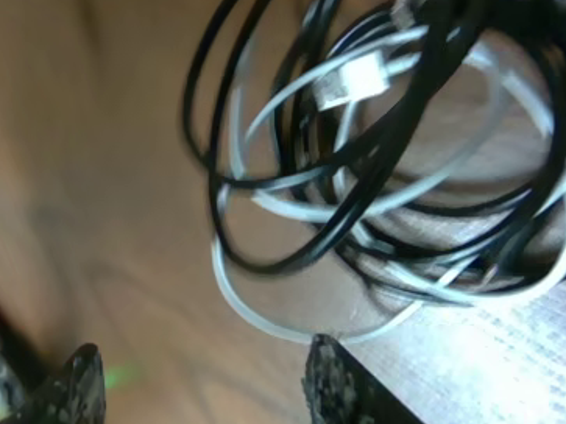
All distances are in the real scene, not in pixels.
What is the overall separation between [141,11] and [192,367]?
204 millimetres

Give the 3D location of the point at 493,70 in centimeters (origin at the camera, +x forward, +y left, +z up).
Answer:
(15.4, -5.8, 4.0)

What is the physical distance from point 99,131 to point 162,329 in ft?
0.431

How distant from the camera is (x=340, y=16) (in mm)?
184

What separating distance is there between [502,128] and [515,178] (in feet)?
0.050

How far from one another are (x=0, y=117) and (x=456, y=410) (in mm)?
394

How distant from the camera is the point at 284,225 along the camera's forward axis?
22.6 cm

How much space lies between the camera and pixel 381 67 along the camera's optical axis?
16.7cm

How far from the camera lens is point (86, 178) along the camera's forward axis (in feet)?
1.074

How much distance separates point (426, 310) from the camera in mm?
193

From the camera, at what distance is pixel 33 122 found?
0.360 meters

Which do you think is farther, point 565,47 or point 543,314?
point 543,314

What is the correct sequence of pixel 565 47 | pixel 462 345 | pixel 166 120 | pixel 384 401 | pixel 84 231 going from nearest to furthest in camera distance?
pixel 384 401 < pixel 565 47 < pixel 462 345 < pixel 166 120 < pixel 84 231

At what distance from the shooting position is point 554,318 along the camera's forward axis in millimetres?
167

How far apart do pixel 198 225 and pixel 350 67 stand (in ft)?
0.409

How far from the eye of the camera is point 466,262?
16.8 centimetres

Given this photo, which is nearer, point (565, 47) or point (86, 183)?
point (565, 47)

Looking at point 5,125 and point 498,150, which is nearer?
point 498,150

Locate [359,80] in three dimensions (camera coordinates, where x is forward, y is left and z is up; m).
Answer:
(0.172, -0.024, 0.043)

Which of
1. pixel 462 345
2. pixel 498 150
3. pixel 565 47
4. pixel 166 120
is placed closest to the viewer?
pixel 565 47

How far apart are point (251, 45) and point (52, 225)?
25.4cm

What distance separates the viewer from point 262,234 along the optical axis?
0.774 feet

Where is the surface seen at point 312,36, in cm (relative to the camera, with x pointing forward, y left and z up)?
(18.7, -1.0, 6.4)
